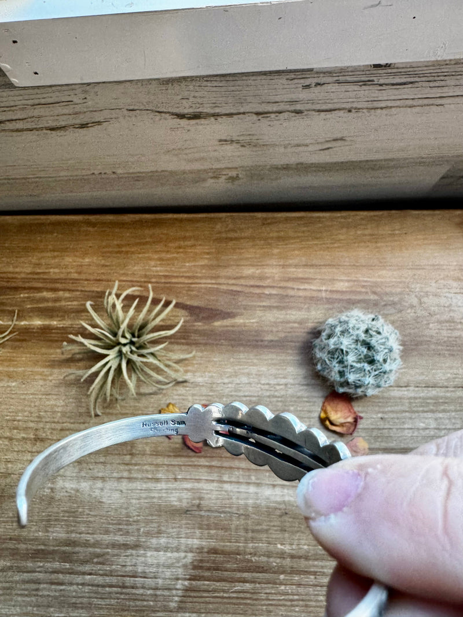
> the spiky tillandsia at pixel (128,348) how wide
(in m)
About 0.060m.
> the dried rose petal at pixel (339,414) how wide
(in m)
About 0.021m.
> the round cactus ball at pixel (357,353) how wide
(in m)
About 0.042m.
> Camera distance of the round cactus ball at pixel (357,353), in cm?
Its depth is about 31.5cm.
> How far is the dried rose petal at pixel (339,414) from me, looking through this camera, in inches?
Its depth is about 12.5in.
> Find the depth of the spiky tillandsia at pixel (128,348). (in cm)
Approximately 32.6cm.
